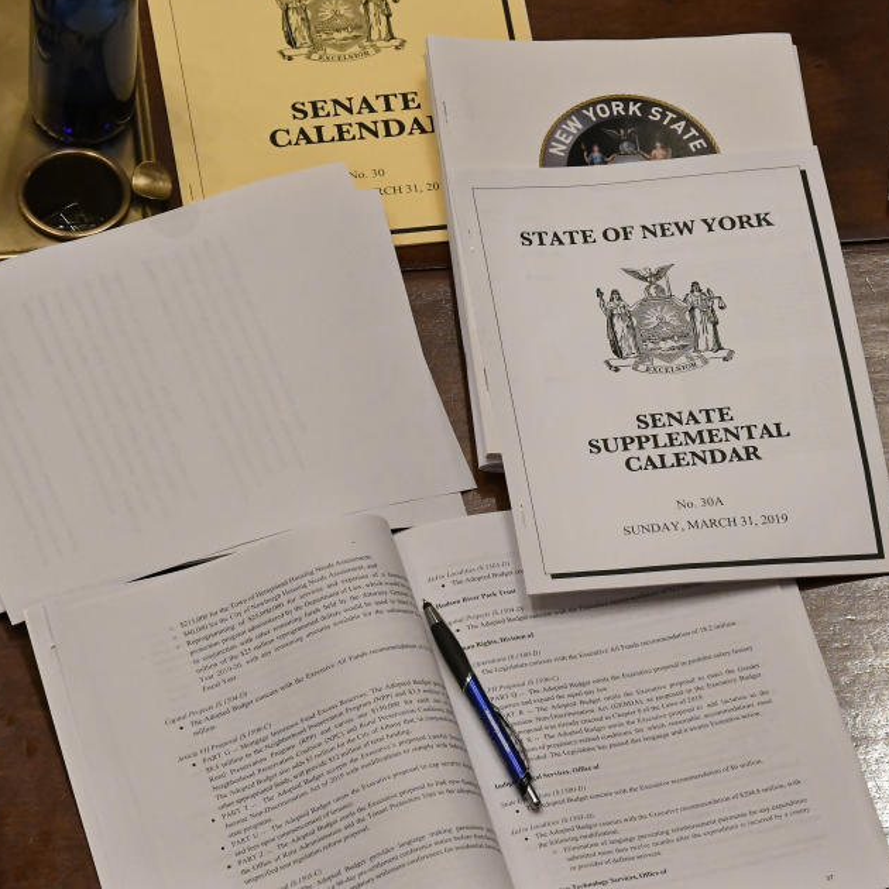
Seen from the camera, the blue ballpoint pen at [483, 704] lies at a depth of 1.15 m.
The estimated depth of the stack of white paper at [179, 390] from the camera is 1.20 m.
The estimated distance from the blue ballpoint pen at [483, 704] to the spot at pixel [189, 292] is 0.29 m.
From the lens, the brass ring at [75, 189] is about 1.25 m away.
